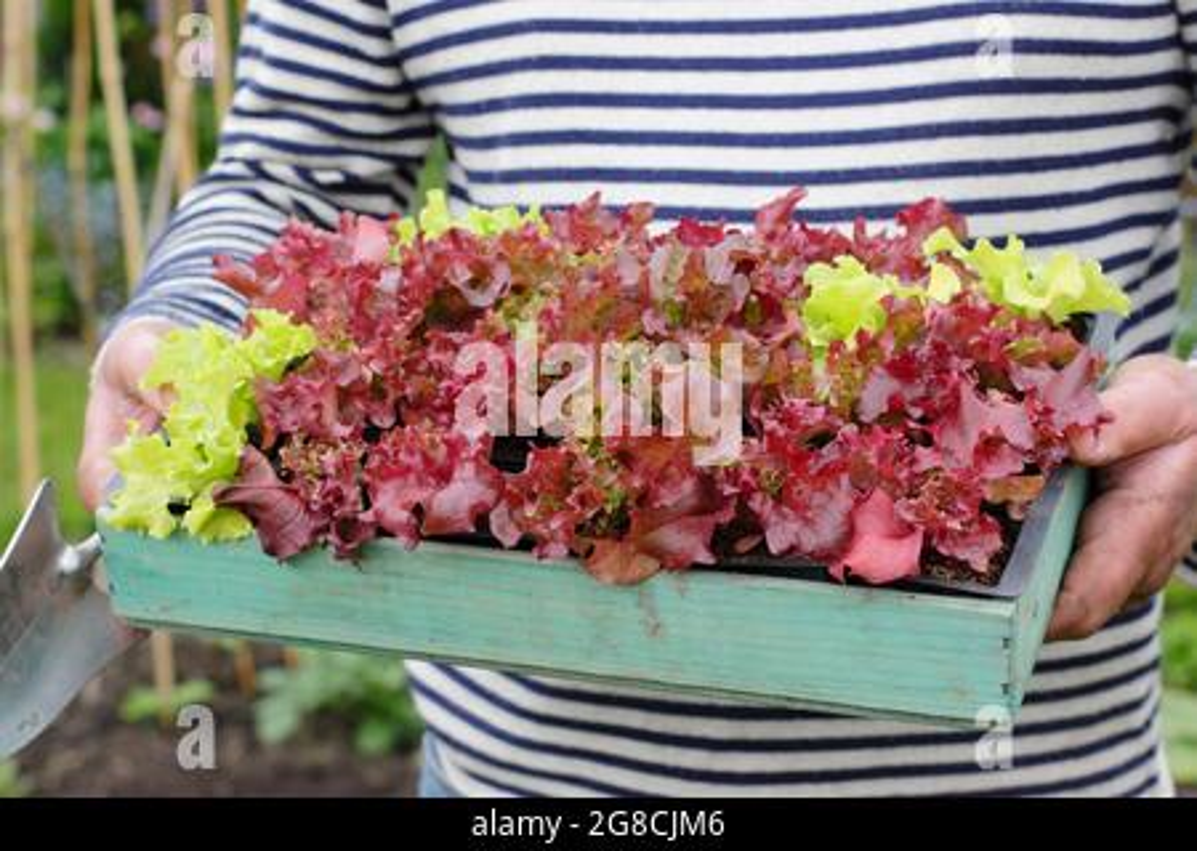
Operator: Is the green wooden crate at column 631, row 623 nearer to the camera than the leafy plant in background at column 339, row 700, or the other way round?
Robot: the green wooden crate
Operator: Is the camera more than 0.69 metres away from the spot at pixel column 775, row 41? (yes/no)
Robot: yes
Operator: Judging from the image, how far is the green wooden crate at column 631, row 623 from the leafy plant in background at column 339, row 700 in m?
Robot: approximately 1.60 metres
